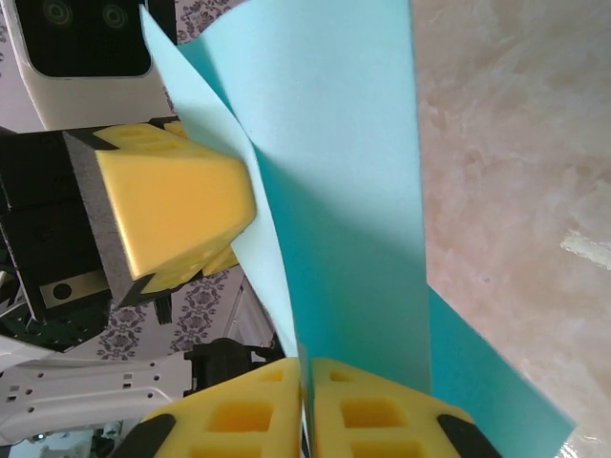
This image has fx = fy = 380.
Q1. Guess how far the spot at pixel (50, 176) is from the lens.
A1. 119 mm.

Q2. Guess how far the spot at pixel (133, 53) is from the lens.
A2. 131 mm.

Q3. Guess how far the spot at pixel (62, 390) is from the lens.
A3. 377 mm.

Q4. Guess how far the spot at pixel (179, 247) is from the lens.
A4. 84 mm.

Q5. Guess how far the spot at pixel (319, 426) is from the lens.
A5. 60 mm.

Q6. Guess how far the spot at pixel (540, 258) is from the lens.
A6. 267 mm.

